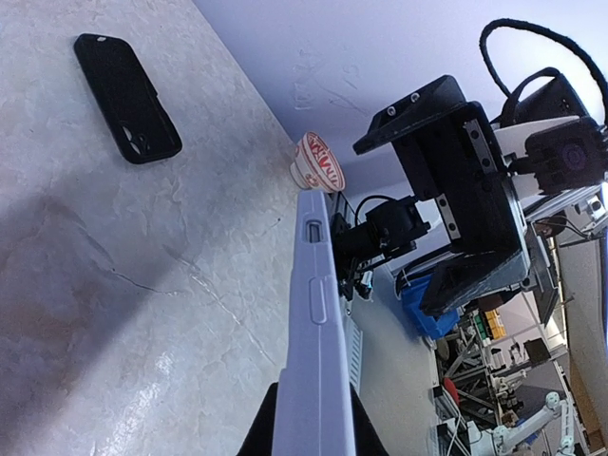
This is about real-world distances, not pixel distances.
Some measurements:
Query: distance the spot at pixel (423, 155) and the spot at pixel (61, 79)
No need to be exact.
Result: The actual distance between the spot at pixel (423, 155) and the spot at pixel (61, 79) is close to 30 centimeters.
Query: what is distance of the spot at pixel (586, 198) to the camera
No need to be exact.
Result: The spot at pixel (586, 198) is at a depth of 63 centimeters.
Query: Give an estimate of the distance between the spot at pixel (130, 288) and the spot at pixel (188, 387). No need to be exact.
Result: The actual distance between the spot at pixel (130, 288) and the spot at pixel (188, 387) is close to 8 centimeters.
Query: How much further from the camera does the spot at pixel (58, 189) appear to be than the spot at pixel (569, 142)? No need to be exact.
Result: Along the viewing axis, the spot at pixel (58, 189) lies beyond the spot at pixel (569, 142) by 5 centimeters.
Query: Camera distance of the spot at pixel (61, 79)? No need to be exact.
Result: In camera coordinates, the spot at pixel (61, 79) has a depth of 21 centimeters.
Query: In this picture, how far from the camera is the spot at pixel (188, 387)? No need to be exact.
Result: The distance between the lens and the spot at pixel (188, 387) is 21 centimeters.
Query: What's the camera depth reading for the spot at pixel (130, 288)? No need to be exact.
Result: The z-distance from the camera to the spot at pixel (130, 288) is 21 centimeters.
